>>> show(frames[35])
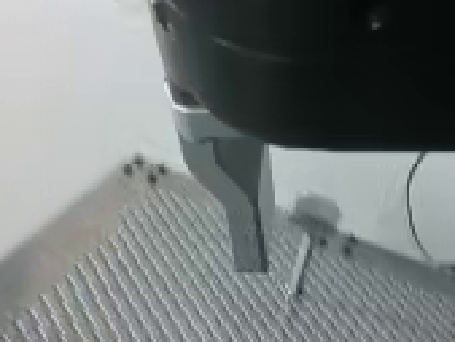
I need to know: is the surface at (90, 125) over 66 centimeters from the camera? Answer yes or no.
yes
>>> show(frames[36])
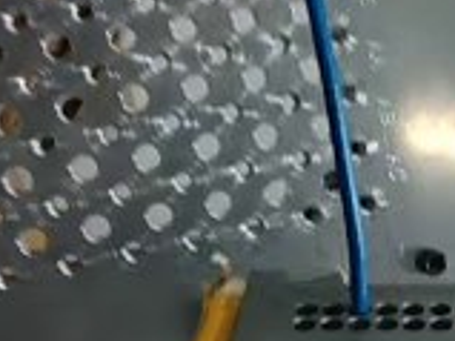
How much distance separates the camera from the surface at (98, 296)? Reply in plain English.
The surface at (98, 296) sits 29.2 centimeters from the camera.
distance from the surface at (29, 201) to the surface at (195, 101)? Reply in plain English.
The real-world distance between the surface at (29, 201) and the surface at (195, 101) is approximately 6.1 centimeters.
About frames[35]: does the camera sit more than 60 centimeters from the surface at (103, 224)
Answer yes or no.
yes
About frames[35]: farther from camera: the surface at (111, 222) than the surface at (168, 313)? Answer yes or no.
yes
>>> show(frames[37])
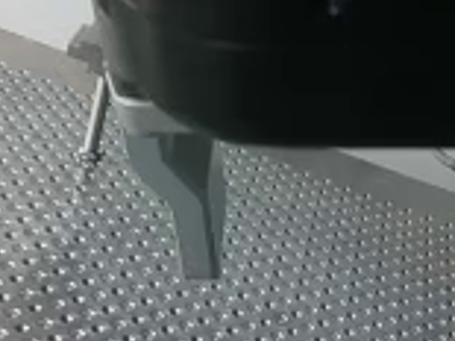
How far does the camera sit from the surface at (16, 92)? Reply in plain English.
The estimated depth of the surface at (16, 92) from the camera is 77.4 centimeters.
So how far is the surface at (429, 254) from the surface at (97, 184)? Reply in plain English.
The straight-line distance between the surface at (429, 254) and the surface at (97, 184) is 28.1 centimeters.
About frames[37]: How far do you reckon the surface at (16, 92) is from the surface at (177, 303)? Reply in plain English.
A string stretched from the surface at (16, 92) to the surface at (177, 303) would measure 27.2 centimeters.
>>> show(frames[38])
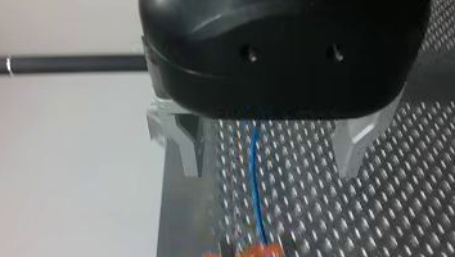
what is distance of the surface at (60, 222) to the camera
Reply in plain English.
The range from the camera to the surface at (60, 222) is 39.7 centimeters.
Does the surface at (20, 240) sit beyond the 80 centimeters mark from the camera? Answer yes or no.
no
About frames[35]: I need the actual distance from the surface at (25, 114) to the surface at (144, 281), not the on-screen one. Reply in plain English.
Measured point to point, the surface at (25, 114) and the surface at (144, 281) are 86.0 centimeters apart.
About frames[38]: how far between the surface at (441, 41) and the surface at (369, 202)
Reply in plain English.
The Euclidean distance from the surface at (441, 41) to the surface at (369, 202) measures 36.8 centimeters.
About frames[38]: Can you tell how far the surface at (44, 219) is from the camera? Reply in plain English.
The surface at (44, 219) sits 40.1 centimeters from the camera.
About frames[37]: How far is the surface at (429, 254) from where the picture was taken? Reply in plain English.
The surface at (429, 254) lies at roughly 74.3 centimeters from the camera.
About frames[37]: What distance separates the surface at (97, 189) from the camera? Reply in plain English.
Along the camera's viewing axis, the surface at (97, 189) is 68.8 centimeters out.
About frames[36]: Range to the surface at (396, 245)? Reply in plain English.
The surface at (396, 245) sits 29.8 centimeters from the camera.
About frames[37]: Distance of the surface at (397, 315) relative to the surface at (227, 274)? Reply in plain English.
The estimated distance from the surface at (397, 315) to the surface at (227, 274) is 13.3 centimeters.
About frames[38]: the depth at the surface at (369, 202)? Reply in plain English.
Looking through the camera, the surface at (369, 202) is about 38.0 centimeters away.
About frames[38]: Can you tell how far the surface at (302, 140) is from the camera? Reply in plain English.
The camera is separated from the surface at (302, 140) by 44.7 centimeters.
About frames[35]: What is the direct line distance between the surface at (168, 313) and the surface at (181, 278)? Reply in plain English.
The actual distance between the surface at (168, 313) and the surface at (181, 278) is close to 5.9 centimeters.
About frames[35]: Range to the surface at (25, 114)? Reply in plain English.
The camera sees the surface at (25, 114) at a depth of 158.0 centimeters.
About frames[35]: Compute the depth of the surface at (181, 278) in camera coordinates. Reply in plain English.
The depth of the surface at (181, 278) is 81.1 centimeters.
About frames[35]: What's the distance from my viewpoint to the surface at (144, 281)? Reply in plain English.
The depth of the surface at (144, 281) is 79.6 centimeters.
